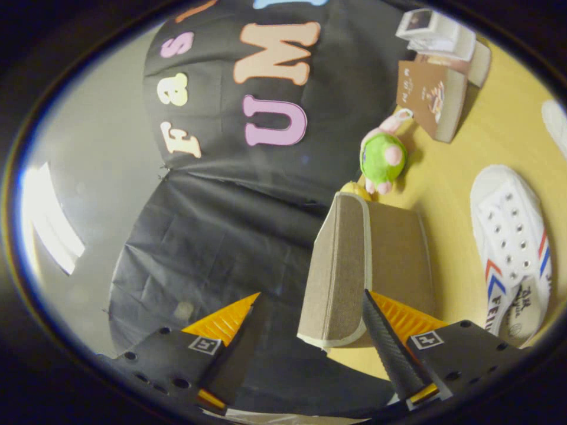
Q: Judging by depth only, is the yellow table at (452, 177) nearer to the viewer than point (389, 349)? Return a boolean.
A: false
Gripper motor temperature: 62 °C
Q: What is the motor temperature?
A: 62 °C
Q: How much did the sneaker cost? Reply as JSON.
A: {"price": null, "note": "can't tell from the photo"}
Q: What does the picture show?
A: A fisheye view of a two-fingered gripper over a table with a fabric-like box, a shoe, a small plush toy and other items, beside black material with colourful letters.
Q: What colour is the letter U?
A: Purple-pink
